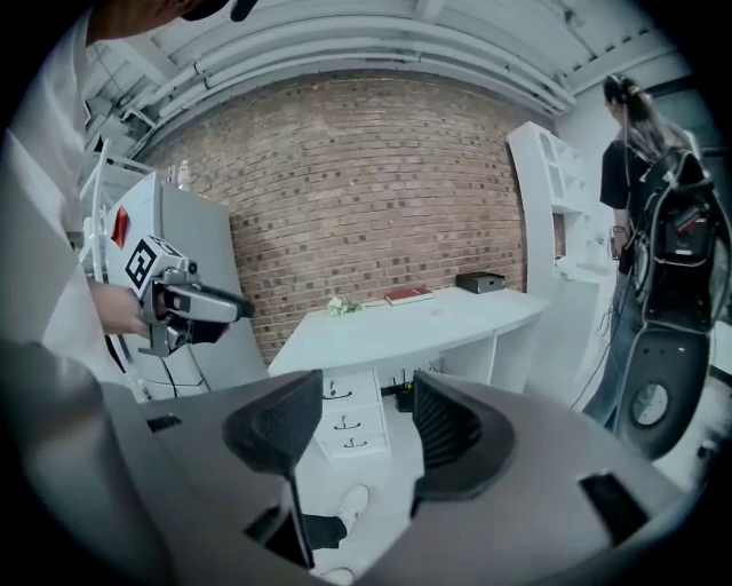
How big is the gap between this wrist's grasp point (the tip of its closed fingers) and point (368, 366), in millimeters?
459

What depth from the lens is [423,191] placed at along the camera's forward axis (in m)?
1.00

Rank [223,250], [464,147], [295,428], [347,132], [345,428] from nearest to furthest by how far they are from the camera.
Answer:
1. [295,428]
2. [345,428]
3. [223,250]
4. [347,132]
5. [464,147]

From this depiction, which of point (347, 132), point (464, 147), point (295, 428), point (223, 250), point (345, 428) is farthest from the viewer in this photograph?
point (464, 147)

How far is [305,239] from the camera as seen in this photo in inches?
39.26

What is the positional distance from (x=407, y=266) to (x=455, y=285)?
0.39m

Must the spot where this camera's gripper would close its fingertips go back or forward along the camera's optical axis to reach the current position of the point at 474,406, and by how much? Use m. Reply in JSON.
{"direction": "back", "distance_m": 0.058}

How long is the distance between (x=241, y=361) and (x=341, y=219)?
1.02 m

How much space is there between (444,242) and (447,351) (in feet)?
2.41

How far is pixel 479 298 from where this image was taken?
825 mm

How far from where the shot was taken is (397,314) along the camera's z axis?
0.82 meters

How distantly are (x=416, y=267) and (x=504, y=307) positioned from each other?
57.8 centimetres

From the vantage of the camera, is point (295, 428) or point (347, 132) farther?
point (347, 132)

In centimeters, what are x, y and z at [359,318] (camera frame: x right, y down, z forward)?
(-3.9, 14.2, 84.1)

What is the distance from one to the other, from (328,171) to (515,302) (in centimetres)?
125.1

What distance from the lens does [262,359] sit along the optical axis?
3.407ft

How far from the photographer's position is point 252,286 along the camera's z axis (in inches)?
39.89

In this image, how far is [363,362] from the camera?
512mm

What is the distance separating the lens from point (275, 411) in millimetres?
54

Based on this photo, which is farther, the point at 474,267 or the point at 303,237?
the point at 474,267

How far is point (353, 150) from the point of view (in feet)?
3.00

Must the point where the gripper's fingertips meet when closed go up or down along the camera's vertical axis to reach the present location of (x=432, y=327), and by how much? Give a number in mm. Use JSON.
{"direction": "down", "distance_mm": 90}

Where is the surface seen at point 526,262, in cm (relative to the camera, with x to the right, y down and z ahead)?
(138.3, -23.7, 118.1)

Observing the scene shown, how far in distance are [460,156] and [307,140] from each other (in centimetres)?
105.9

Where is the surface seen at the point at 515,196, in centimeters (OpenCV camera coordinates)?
(121.7, -77.2, 106.2)

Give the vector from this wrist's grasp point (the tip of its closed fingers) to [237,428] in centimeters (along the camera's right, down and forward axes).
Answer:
(-3.3, -1.1, -7.0)

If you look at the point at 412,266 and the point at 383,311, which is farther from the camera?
the point at 412,266
